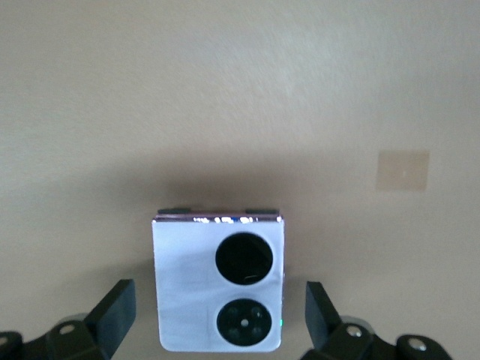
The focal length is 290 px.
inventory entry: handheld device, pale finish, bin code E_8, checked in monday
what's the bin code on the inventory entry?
E_8
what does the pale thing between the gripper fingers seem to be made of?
it looks like smooth glass or glossy plastic with a shiny edge.
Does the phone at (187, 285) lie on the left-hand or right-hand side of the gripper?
Should be left.
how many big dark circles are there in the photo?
two
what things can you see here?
a pale phone-like device, a small tan square and the black gripper fingers, all against a plain beige surface.
